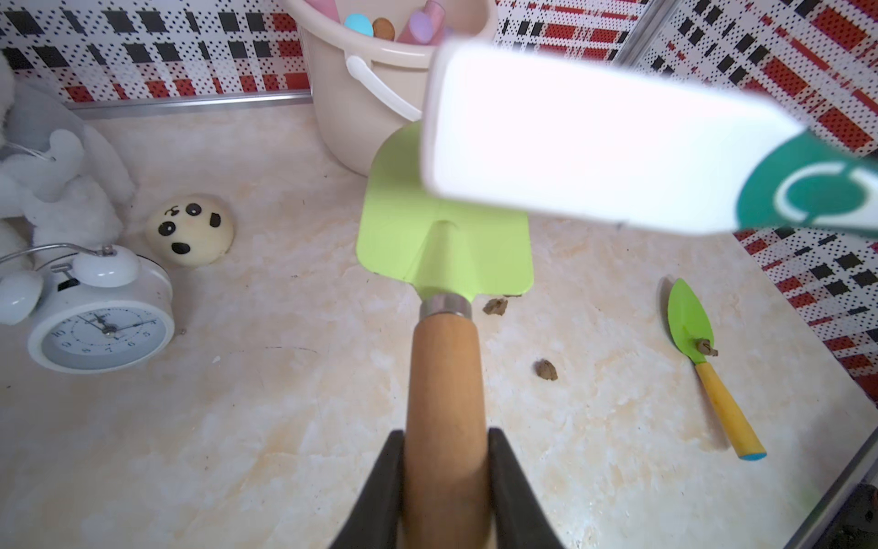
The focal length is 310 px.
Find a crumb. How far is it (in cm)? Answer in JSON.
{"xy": [544, 367], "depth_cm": 34.8}
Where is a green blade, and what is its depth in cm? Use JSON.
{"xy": [687, 317], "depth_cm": 43.2}
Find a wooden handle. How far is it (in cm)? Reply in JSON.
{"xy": [446, 492], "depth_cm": 7.1}
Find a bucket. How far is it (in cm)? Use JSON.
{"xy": [367, 75], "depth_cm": 25.5}
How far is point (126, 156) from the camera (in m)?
0.35
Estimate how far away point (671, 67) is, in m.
0.64
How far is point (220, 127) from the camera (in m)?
0.40
